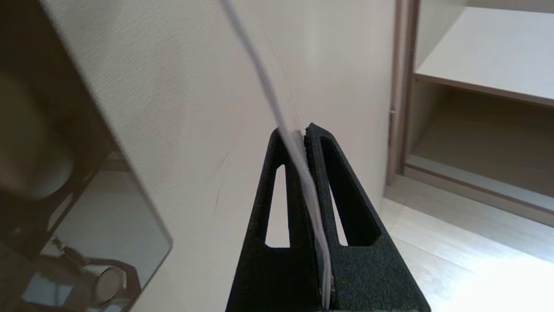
Check which of the surface at (201,145) and the surface at (299,58) is farther from the camera.
The surface at (299,58)

Depth of the surface at (130,24) from the viewer? Measure in inches. A rough figure will do.
7in

For the log: distance between the surface at (201,145) and the surface at (76,3)? Measure in inches. A rough figure will do.
5in

I'd like the distance from the camera to the surface at (183,102). Measure in inches. A rough figure will do.
9in

In this picture, how far from the camera is the surface at (94,12)? Measure in inches. A rough figure will do.
6in

How far off is the surface at (335,82) from whoever took this picture? Measure in inches. A rough figure will do.
21in

What depth would a depth sensor at the camera report for the surface at (76,3)? Measure in inches. A rough figure will do.
6in

